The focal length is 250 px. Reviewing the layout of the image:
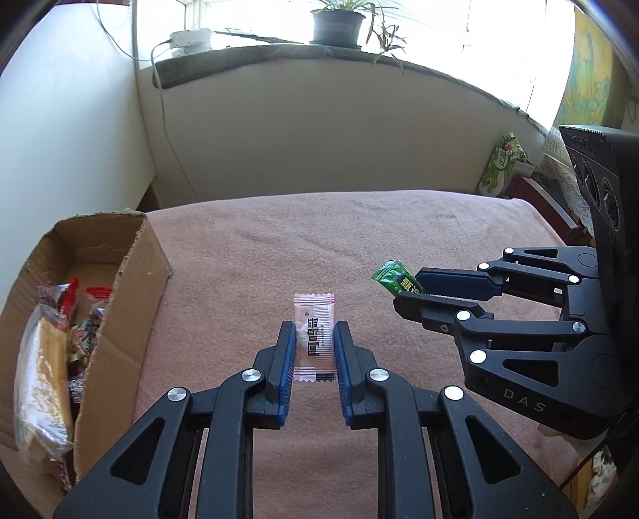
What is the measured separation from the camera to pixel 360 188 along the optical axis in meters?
0.732

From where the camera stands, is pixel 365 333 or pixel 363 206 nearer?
pixel 365 333

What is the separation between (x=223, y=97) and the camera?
1.493 feet

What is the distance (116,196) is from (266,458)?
525 mm

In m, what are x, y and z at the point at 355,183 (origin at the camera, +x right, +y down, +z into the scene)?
(0.125, -0.250, 0.715)

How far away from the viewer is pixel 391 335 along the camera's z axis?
17.7 centimetres

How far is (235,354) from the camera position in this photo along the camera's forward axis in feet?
0.520

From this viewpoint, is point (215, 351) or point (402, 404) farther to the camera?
point (215, 351)

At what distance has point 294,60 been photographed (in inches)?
16.79

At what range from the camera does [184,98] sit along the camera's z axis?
427 mm

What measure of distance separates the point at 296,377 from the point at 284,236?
151mm

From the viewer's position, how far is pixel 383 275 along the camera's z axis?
5.98 inches

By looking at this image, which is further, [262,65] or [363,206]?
[262,65]

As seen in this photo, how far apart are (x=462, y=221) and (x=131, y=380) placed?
1.248ft

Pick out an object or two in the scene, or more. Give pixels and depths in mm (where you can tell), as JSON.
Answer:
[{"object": "potted plant", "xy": [340, 24]}, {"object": "pink candy packet", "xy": [314, 337], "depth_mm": 115}, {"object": "cloth-covered table", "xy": [319, 231], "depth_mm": 244}, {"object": "green packet", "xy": [395, 277], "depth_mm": 151}, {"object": "open cardboard box", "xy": [132, 288], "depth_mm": 132}]

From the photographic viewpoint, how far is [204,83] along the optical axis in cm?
41.6

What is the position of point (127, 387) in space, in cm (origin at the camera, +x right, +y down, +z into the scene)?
(-12.6, 8.2, 11.4)

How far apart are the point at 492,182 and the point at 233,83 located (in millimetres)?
967
